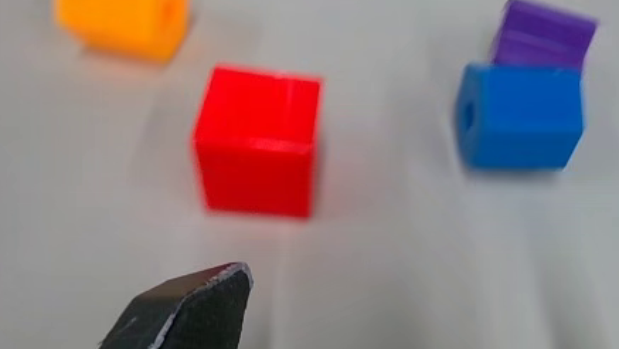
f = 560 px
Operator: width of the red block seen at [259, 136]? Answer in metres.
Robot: 0.029 metres.
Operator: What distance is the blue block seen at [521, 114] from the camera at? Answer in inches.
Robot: 6.4 inches.
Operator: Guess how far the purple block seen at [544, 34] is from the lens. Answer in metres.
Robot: 0.187 metres.
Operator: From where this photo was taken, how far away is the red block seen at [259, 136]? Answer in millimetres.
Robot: 136 millimetres.
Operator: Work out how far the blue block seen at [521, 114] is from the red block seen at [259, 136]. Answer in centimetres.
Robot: 7.6 centimetres.
